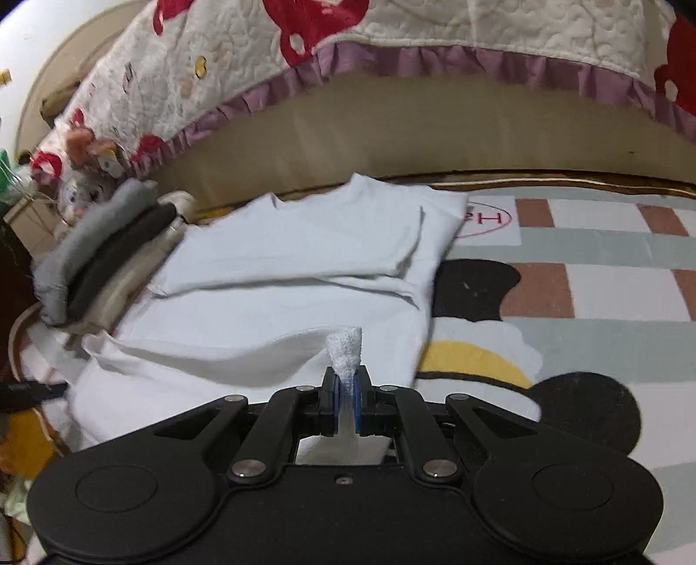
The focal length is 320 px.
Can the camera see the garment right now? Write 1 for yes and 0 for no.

1

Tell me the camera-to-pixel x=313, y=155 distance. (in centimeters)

53.2 centimeters

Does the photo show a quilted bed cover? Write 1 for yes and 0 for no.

1

